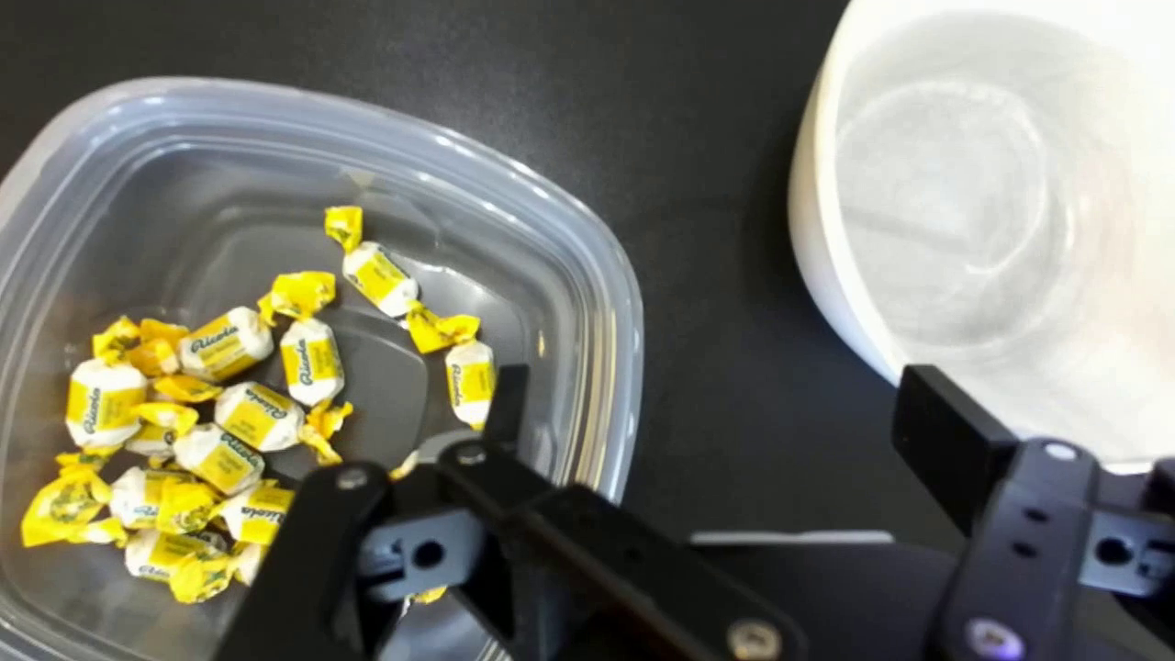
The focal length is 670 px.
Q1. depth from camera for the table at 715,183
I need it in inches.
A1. 9.7 in, roughly.

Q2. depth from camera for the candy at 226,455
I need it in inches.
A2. 8.2 in, roughly.

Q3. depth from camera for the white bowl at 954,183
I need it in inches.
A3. 9.8 in, roughly.

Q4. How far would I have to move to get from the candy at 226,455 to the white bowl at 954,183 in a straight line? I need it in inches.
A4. ~10.5 in

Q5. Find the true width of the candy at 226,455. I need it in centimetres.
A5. Roughly 1.5 cm.

